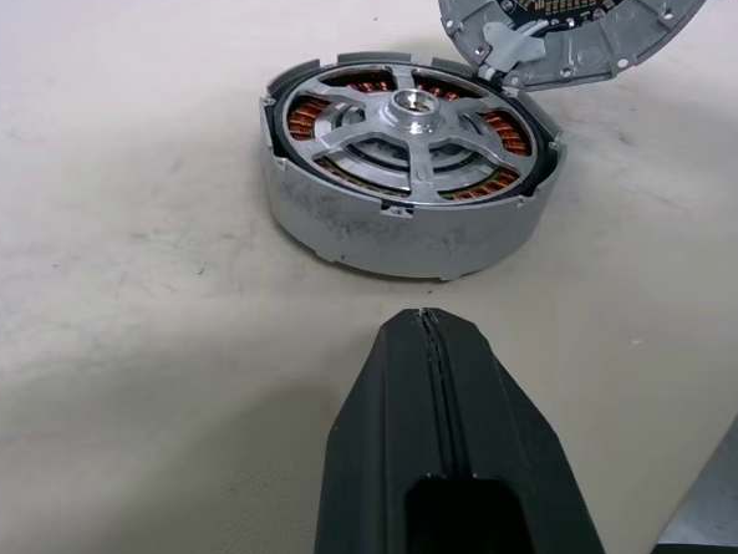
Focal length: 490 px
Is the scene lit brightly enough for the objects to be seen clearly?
Yes, the scene is lit well enough for the main objects to be seen clearly.

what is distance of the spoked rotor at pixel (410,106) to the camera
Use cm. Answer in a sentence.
The spoked rotor at pixel (410,106) has a depth from the camera of 15.0cm.

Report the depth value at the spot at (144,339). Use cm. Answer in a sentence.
The scene depth at the spot at (144,339) is 11.5cm.

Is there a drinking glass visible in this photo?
No, there is no drinking glass visible in this photo.

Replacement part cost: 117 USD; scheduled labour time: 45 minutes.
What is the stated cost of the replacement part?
117 USD

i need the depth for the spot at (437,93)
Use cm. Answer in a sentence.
The depth of the spot at (437,93) is 16.6cm.

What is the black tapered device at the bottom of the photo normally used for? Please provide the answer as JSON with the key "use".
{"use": "gripping and picking up objects"}

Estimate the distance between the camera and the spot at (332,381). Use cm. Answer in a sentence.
From the lens, the spot at (332,381) is about 11.0cm away.

